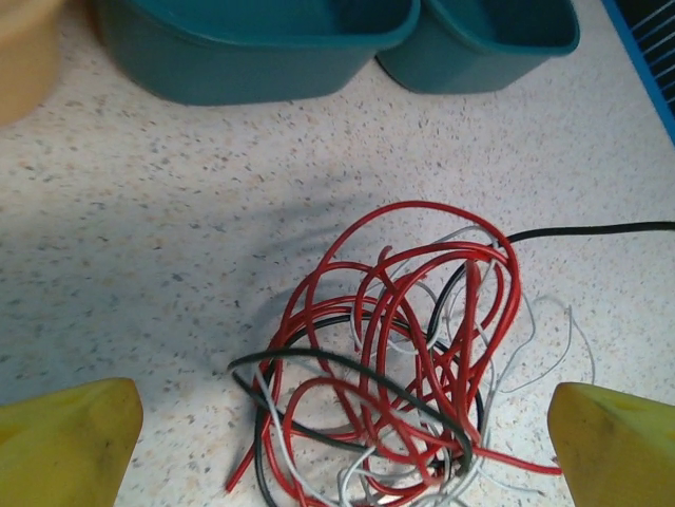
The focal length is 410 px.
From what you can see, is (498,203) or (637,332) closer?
(498,203)

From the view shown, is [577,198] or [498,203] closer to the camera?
[498,203]

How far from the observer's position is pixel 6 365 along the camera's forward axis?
14.8cm

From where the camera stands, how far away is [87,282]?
16.8cm

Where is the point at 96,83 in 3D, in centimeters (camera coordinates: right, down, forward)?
(-11.5, -8.0, 19.4)

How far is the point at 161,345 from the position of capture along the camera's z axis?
0.174 meters

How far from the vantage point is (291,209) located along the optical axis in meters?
0.222

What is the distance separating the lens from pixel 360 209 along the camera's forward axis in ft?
0.797

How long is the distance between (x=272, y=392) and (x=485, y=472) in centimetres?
13.4

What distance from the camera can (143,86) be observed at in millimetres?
195

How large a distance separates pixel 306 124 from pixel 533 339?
20.6 cm

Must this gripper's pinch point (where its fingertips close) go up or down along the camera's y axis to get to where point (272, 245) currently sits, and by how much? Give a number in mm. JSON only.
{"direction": "up", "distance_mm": 38}

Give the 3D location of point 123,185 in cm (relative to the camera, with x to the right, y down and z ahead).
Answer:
(-9.7, -3.1, 18.6)

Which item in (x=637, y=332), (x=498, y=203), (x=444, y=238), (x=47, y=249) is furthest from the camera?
(x=637, y=332)

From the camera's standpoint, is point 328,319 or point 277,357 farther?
point 328,319

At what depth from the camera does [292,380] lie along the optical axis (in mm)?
195

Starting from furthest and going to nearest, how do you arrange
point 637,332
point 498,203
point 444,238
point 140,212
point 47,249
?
point 637,332 > point 498,203 > point 444,238 > point 140,212 > point 47,249

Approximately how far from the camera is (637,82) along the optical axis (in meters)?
0.491

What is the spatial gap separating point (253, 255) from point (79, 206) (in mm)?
78

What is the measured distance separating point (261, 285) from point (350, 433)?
0.083 m

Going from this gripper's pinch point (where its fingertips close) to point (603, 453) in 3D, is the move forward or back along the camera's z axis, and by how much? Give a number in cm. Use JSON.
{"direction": "back", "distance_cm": 1.8}

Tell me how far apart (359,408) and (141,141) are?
0.167m

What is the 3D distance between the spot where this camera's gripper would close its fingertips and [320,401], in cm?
11.1

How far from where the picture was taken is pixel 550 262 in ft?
1.018

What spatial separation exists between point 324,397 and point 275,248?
0.254ft

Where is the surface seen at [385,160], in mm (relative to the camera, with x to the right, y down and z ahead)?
(31, -60, 264)

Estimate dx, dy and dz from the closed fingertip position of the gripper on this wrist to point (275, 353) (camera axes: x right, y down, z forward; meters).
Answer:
(-0.027, 0.007, 0.075)
